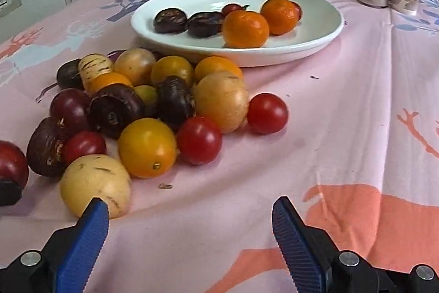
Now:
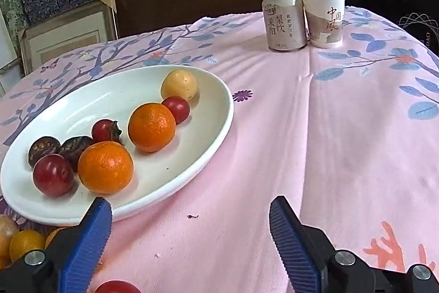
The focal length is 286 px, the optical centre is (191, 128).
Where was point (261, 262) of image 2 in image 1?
[370, 110]
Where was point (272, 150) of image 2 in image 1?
[368, 56]
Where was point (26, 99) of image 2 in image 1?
out of view
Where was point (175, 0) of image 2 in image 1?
out of view
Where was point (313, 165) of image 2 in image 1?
[397, 70]
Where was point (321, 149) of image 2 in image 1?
[402, 64]
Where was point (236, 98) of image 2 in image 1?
hidden
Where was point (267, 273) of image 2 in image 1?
[375, 116]
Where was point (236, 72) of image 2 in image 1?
hidden
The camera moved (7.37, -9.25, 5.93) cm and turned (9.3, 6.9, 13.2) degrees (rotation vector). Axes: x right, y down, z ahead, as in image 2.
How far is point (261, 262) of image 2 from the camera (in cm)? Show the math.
Same point in image 1: (370, 110)
Lens distortion: too large to triangulate
Depth ≈ 15.7 cm
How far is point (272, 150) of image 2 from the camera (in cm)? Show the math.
Same point in image 1: (368, 56)
Lens distortion: too large to triangulate
Depth ≈ 24.0 cm
